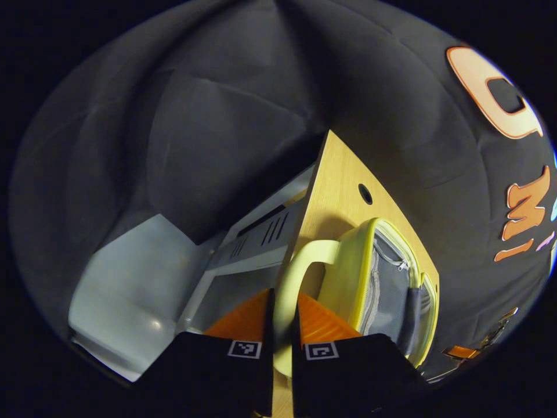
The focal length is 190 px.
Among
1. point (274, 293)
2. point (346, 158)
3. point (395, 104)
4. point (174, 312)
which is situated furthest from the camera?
point (174, 312)

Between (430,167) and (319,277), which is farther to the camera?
(430,167)

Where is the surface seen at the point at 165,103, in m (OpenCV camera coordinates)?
(-0.273, -0.289, 0.314)

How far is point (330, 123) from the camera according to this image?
41.6 centimetres

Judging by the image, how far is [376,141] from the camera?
1.256ft

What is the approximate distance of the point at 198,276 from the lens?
30.14 inches

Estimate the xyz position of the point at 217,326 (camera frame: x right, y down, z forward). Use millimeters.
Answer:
(-34, 71, 77)

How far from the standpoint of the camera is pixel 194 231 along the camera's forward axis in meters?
0.833

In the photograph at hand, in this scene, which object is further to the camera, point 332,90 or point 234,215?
point 234,215

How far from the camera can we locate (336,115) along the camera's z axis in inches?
15.01

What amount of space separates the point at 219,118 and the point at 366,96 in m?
0.349

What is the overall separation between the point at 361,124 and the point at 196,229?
81.0cm

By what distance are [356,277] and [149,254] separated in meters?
0.877

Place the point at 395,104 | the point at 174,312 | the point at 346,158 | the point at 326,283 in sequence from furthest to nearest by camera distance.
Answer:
the point at 174,312, the point at 346,158, the point at 395,104, the point at 326,283

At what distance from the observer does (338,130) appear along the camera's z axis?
0.414 metres

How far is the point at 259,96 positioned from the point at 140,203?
624mm

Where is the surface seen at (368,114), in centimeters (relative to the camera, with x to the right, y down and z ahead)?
(20.0, -24.5, 33.3)

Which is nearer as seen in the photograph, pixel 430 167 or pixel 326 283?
pixel 326 283

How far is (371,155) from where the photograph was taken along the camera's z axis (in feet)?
1.399

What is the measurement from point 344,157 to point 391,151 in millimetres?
126

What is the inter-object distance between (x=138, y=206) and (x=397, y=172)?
0.920 metres

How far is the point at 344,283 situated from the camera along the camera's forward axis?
0.145 m

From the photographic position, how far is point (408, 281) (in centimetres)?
26.0
